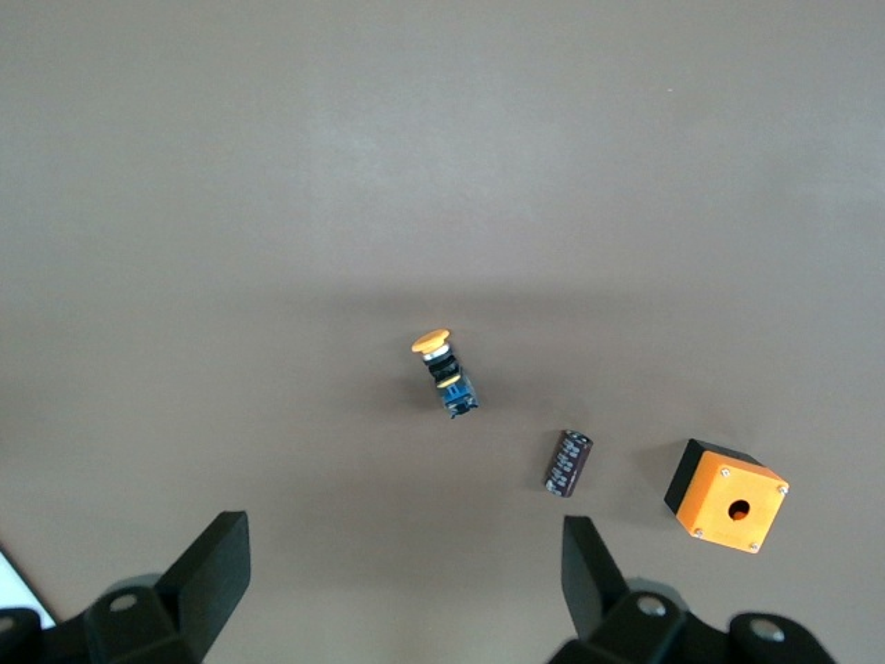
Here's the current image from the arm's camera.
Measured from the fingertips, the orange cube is 17.2 in away.
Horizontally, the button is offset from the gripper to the right.
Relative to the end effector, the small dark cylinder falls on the right.
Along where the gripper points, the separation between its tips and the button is 13.3 in.
